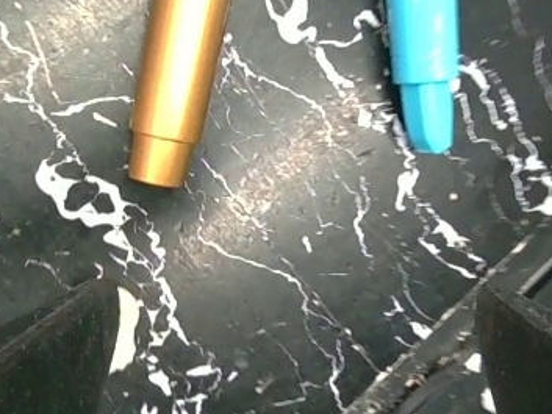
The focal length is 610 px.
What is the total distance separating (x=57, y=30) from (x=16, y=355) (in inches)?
7.93

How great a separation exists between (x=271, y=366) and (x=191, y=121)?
0.137 meters

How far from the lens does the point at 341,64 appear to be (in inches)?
11.93

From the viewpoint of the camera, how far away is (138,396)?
302 millimetres

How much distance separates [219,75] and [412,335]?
0.576 feet

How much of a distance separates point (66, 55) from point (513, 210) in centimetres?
24.7

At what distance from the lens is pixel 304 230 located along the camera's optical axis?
31.1cm

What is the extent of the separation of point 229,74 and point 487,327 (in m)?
0.187

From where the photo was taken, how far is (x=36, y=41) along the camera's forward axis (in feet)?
0.870

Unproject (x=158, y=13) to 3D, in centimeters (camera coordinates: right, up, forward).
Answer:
(-4.7, 7.8, 25.2)

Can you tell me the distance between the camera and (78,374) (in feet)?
0.411

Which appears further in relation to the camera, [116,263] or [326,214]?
[326,214]

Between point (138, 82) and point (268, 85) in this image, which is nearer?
point (138, 82)

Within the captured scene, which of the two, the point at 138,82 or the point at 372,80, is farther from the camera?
the point at 372,80

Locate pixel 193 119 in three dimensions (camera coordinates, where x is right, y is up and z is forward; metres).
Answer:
(-0.034, 0.037, 0.260)

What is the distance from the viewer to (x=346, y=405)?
1.098ft

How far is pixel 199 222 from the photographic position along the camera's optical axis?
296 mm

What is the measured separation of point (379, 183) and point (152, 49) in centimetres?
13.3

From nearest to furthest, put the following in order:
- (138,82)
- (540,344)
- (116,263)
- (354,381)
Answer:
(540,344) → (138,82) → (116,263) → (354,381)

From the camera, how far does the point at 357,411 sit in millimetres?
339

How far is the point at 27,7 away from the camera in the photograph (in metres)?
0.262

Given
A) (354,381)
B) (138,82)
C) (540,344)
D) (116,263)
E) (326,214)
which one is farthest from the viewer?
(354,381)

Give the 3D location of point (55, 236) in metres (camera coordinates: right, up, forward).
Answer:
(-0.099, -0.013, 0.280)
